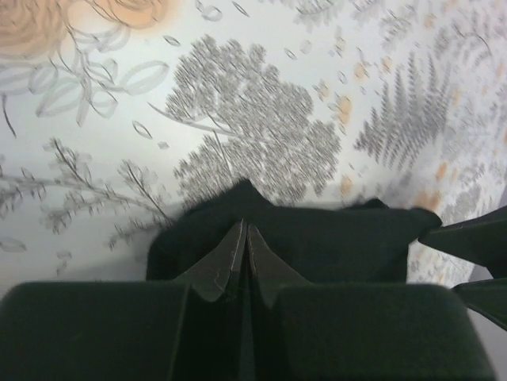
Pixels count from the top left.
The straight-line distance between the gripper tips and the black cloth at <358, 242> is 94 millimeters.
